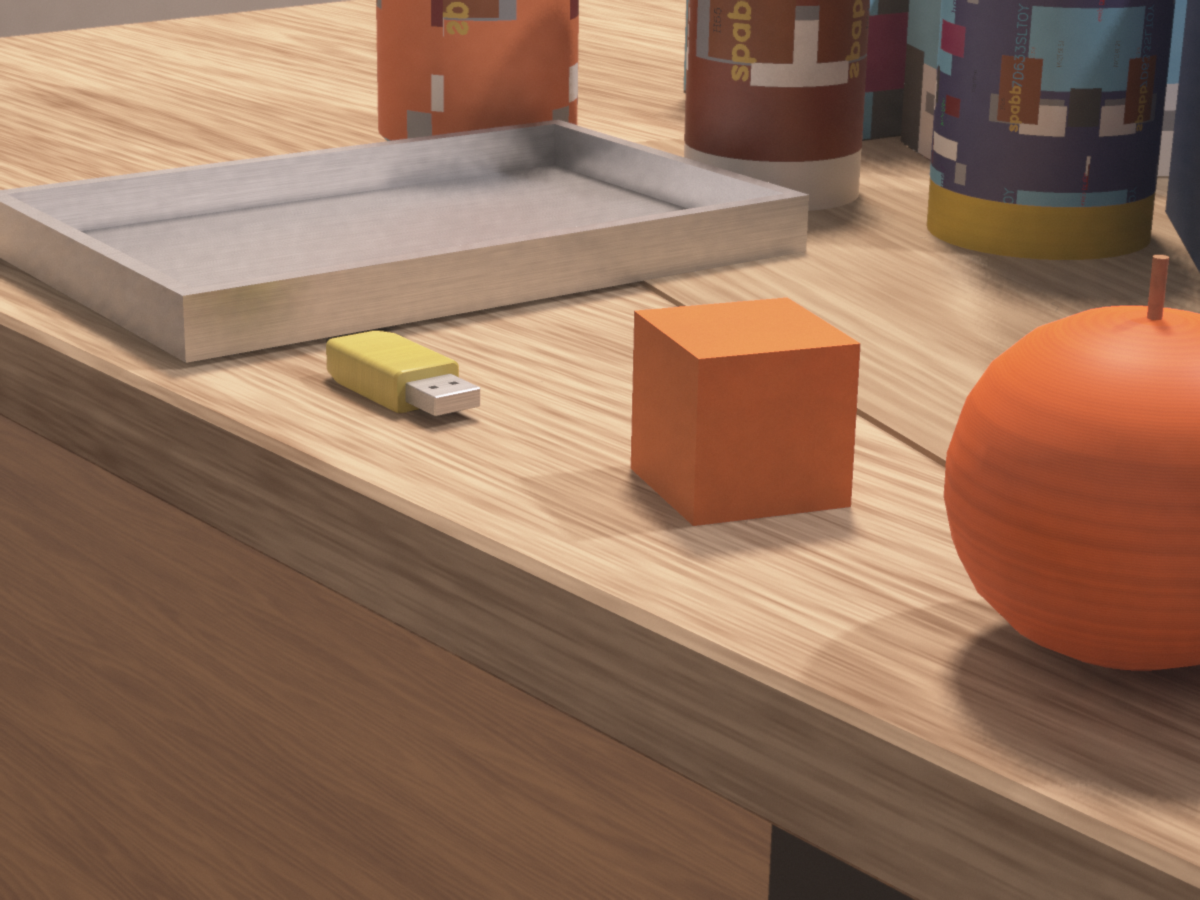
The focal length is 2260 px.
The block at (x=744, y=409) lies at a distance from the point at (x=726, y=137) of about 253 mm.
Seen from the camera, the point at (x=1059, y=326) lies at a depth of 368 mm.
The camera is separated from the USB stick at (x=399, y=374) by 493 mm.
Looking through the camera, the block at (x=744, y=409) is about 432 mm away.
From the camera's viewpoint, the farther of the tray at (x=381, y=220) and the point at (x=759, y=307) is the tray at (x=381, y=220).
